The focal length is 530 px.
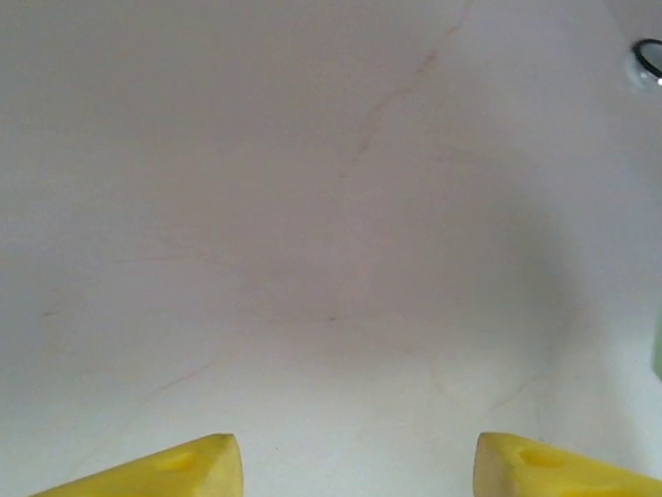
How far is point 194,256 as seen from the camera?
0.663 feet

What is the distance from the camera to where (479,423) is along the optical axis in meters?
0.265

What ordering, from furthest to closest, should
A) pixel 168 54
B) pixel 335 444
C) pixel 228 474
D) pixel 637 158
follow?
pixel 637 158 > pixel 335 444 > pixel 168 54 > pixel 228 474

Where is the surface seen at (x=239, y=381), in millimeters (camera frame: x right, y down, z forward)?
(-36, 52, 207)

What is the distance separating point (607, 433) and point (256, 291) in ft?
0.805

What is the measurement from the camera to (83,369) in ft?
0.596

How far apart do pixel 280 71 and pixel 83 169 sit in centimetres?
8.9

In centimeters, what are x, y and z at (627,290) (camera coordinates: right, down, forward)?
(19.3, 2.7, 33.3)

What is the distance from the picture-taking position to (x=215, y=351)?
20.3 centimetres

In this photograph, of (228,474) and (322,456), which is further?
(322,456)

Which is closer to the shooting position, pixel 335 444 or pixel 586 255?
pixel 335 444

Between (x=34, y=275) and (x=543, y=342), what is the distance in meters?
0.250

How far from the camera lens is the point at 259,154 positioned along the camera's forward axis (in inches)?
8.55

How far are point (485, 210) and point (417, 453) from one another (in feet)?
0.418

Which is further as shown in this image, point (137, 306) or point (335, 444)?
point (335, 444)

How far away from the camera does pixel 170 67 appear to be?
0.203 m

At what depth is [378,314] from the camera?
240 millimetres

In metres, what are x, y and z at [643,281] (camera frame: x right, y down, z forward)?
(0.208, 0.022, 0.341)

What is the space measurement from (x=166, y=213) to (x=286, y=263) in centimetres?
5.1

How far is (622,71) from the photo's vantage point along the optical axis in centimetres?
34.3

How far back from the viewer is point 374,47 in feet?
0.814

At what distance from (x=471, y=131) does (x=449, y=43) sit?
46 millimetres

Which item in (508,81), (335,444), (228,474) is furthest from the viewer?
(508,81)
